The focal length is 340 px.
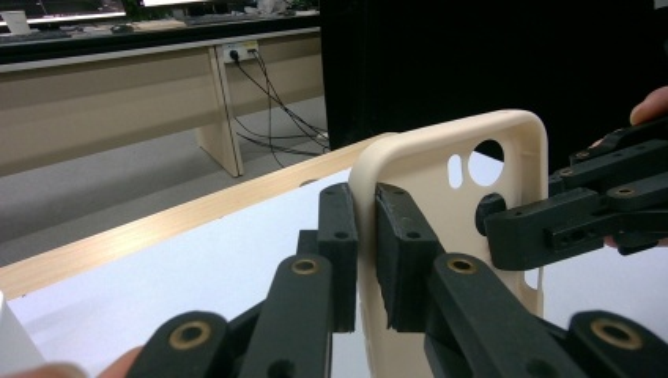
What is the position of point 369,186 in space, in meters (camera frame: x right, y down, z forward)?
(0.011, -0.001, 0.104)

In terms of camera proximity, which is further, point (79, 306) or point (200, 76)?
point (200, 76)

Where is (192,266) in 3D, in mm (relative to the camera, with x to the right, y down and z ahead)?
(-152, 82, 368)

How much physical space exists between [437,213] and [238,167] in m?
1.784

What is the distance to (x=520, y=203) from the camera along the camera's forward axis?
0.531 feet

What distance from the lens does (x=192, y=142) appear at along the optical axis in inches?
91.99

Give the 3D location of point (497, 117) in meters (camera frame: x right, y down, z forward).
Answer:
(0.065, -0.029, 0.136)

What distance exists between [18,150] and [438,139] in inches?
67.81

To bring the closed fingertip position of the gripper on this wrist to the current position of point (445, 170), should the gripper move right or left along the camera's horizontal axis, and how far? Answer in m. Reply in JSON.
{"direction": "right", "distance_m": 0.034}

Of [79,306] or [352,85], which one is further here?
[352,85]

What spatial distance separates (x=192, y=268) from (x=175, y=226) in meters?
0.115

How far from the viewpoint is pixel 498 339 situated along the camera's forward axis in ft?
0.160

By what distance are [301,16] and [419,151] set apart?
4.091ft

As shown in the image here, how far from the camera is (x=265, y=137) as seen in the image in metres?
2.162

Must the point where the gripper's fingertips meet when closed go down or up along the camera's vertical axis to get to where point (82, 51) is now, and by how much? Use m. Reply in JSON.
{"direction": "up", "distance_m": 0.362}

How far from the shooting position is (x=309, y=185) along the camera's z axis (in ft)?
1.674

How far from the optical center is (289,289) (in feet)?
0.201

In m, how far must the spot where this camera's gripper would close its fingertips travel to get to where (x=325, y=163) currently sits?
0.483

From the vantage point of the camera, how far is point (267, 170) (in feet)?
6.140

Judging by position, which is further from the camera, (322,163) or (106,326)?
(322,163)

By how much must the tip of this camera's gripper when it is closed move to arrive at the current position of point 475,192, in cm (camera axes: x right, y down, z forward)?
(5.0, -0.6, 3.0)

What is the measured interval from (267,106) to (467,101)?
3.374 ft

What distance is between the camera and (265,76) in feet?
5.505

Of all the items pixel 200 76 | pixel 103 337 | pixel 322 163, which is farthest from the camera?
pixel 200 76

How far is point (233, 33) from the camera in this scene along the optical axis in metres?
1.072

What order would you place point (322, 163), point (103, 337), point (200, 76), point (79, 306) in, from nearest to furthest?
point (103, 337) < point (79, 306) < point (322, 163) < point (200, 76)

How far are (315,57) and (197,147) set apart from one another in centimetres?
101.7
